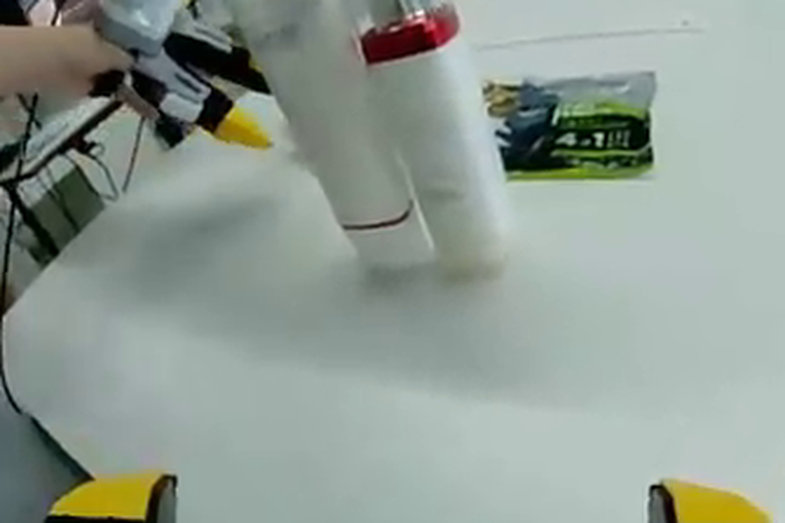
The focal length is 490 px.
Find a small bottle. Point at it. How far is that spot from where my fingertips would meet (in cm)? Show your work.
Where the fingertips would meet: at (431, 456), depth ≈ 12.8 cm
Small bottle: at (420, 69), depth ≈ 18.6 cm
Forward = object depth − fingertip depth = 18.6 − 12.8 = 5.8 cm
Right of the fingertips ≈ 0.1 cm
Down from the fingertips ≈ -12.9 cm
Distance = √(forward² + right² + down²) = √(5.8² + 0.1² + (-12.9)²) = 14.1 cm
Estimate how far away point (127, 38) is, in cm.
30.9
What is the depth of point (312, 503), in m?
0.183
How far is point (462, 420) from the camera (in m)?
0.192
